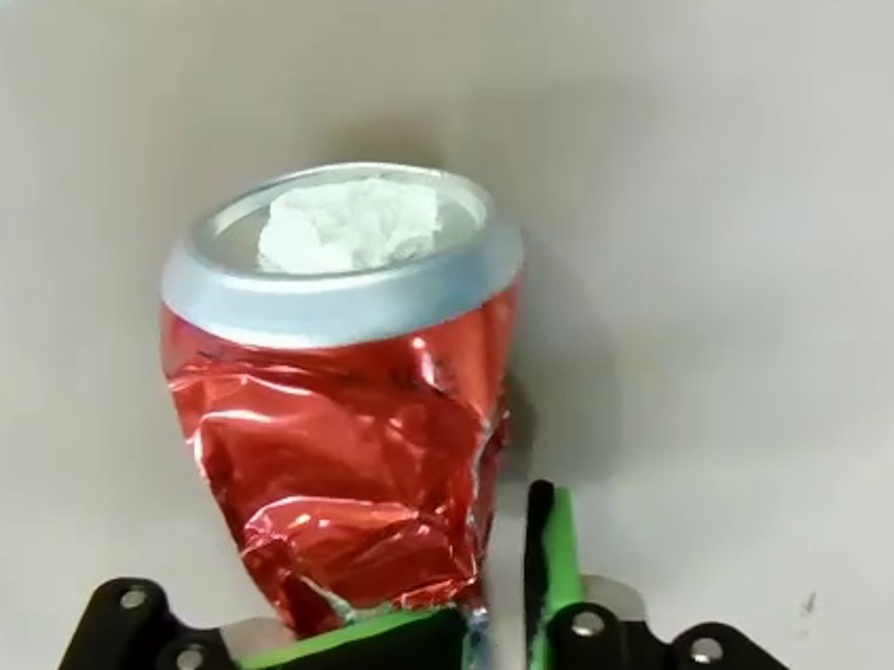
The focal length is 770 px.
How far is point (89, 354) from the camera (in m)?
0.152
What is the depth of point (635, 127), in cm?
12.6
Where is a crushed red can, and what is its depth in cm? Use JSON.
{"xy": [337, 396], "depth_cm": 10.3}
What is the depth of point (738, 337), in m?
0.148
